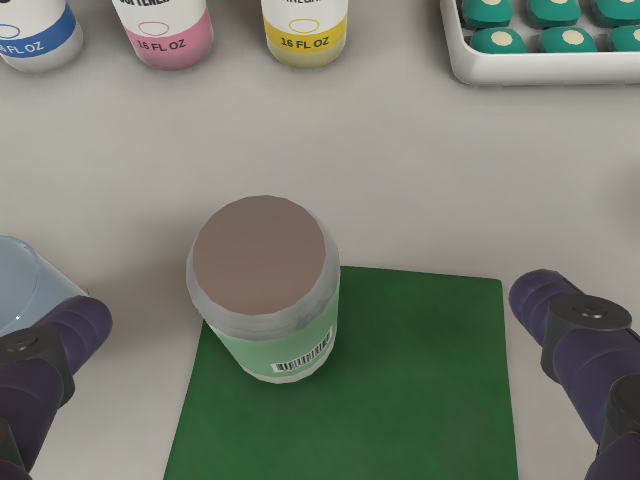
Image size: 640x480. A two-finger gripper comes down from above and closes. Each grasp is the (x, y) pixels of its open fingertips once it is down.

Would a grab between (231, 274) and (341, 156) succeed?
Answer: No

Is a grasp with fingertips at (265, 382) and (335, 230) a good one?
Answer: Yes

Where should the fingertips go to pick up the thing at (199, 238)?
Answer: [[174, 317], [359, 261]]

